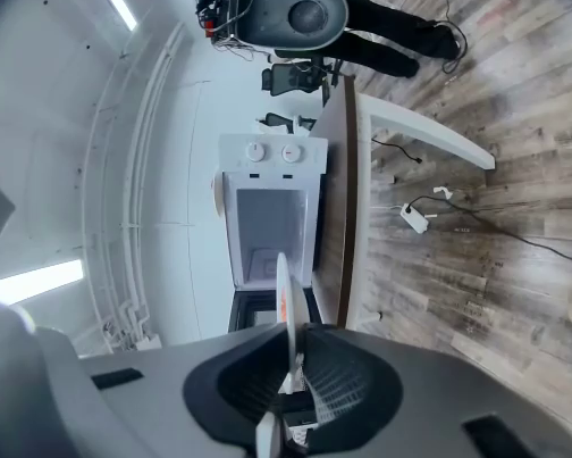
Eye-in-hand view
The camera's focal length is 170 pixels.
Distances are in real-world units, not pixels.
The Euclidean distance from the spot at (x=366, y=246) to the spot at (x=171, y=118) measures 3.2 m.
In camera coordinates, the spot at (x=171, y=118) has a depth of 2.2 m.
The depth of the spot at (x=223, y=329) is 2.4 m.
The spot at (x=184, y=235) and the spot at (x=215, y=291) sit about 0.9 m from each other.
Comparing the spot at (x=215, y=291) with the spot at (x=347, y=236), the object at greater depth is the spot at (x=215, y=291).
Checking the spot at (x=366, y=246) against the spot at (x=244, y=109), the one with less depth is the spot at (x=366, y=246).
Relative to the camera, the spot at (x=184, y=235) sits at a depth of 2.3 m.
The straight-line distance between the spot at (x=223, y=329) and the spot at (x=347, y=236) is 2.8 m.
